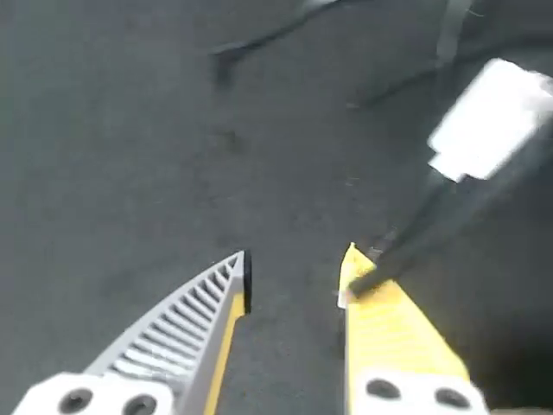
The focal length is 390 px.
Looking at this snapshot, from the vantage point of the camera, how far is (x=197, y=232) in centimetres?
26.3

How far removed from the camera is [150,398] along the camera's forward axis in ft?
0.23

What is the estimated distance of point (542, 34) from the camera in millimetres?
201

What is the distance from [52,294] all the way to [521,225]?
316 millimetres

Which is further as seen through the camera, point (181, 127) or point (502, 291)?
point (181, 127)

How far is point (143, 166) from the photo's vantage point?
0.893ft

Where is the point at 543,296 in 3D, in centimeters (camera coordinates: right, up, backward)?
(14.5, -5.0, -20.6)

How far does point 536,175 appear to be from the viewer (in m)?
0.20

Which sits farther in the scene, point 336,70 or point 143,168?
point 143,168

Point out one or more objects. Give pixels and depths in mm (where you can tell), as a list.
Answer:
- blurred white block [489, 116]: 192 mm
- dark cord [432, 217]

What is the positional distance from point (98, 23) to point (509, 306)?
31.4 cm

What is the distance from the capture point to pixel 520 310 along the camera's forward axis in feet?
0.69

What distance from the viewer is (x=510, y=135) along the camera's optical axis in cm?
18.9

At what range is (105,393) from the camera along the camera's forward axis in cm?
7.2

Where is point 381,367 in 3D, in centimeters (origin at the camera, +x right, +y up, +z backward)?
(2.4, -3.4, -8.2)

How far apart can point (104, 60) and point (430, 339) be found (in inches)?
10.78

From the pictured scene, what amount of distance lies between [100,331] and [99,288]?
1.25 inches
